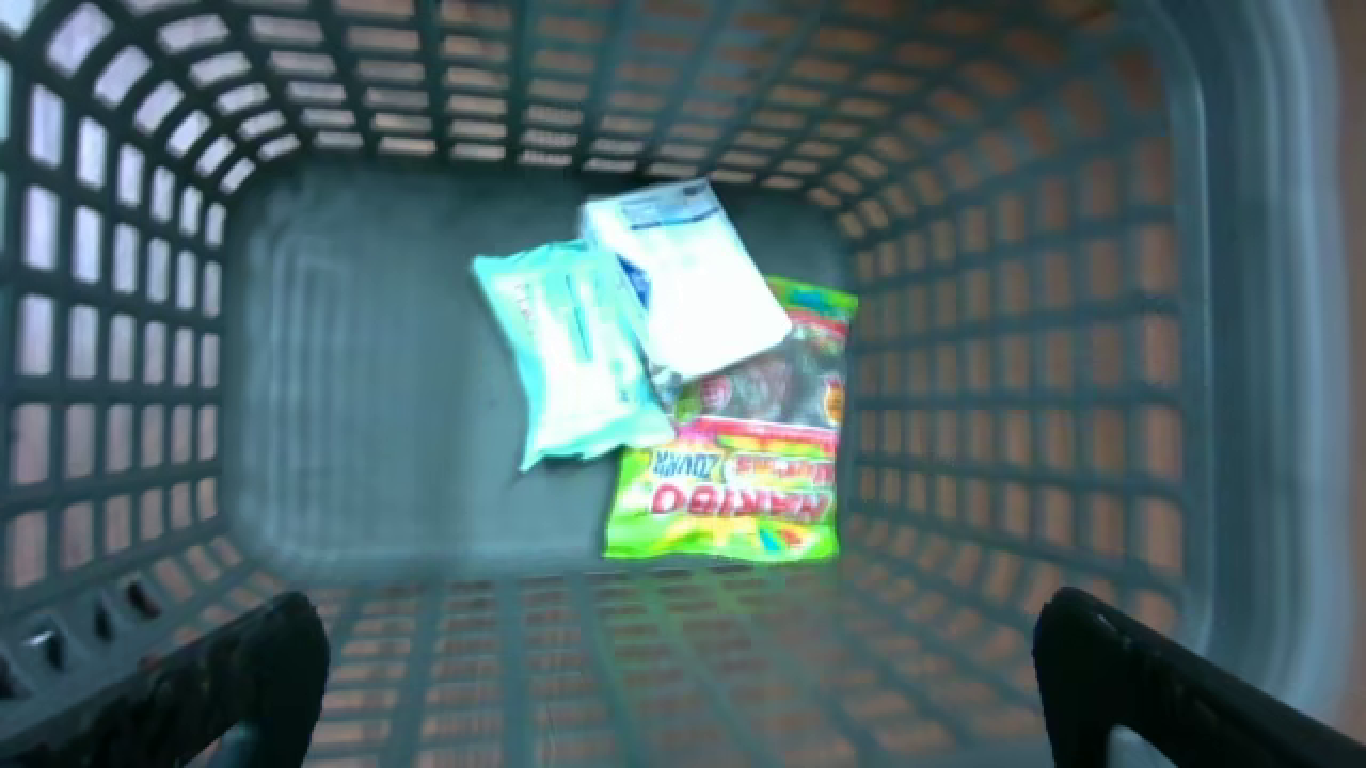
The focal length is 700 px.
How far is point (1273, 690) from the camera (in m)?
0.222
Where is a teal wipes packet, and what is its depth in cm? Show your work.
Pixel: (551, 289)
Edges: (547, 246), (599, 456)
Size in pixels = √((599 − 547)² + (456 − 246)²) = 216 px
Physical size ≈ 12.1 cm
Depth = focal length × physical size ÷ size in pixels = 700 × 12.1 ÷ 216 = 39.2 cm
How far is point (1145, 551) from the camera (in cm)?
26.1
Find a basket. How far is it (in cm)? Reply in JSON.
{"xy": [1008, 163], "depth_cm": 32.0}
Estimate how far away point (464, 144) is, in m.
0.363
